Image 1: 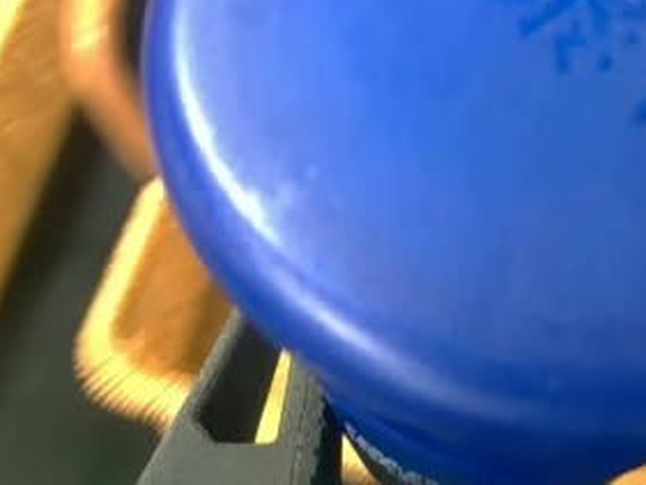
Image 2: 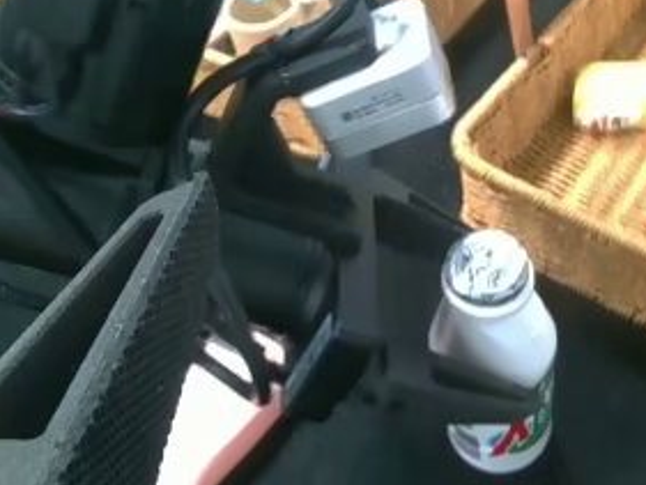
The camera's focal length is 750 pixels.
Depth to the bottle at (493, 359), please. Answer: ~0.276 m.
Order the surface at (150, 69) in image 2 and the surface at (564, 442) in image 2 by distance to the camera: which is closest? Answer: The surface at (150, 69) in image 2.
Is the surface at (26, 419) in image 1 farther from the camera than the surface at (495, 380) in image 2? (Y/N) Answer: Y.
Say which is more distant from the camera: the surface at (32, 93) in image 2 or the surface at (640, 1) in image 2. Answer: The surface at (640, 1) in image 2.
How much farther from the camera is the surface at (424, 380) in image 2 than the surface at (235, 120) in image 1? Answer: 0.203 m.
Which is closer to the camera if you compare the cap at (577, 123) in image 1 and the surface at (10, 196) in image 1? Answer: The cap at (577, 123) in image 1.
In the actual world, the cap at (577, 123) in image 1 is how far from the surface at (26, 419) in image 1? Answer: ~0.337 m.
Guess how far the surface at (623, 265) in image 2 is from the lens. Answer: ~0.360 m.
